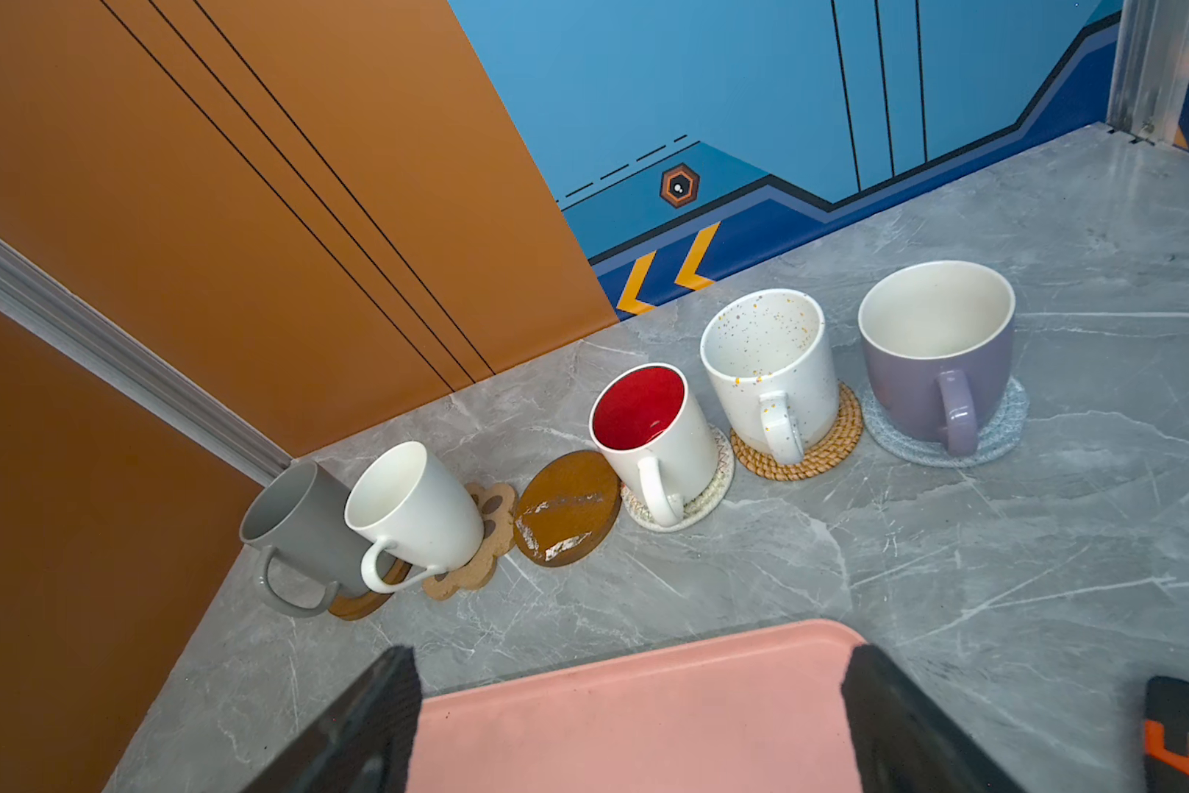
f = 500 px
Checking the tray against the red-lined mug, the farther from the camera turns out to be the red-lined mug.
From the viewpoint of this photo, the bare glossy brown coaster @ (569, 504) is 45 cm away.
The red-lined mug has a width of 8 cm.
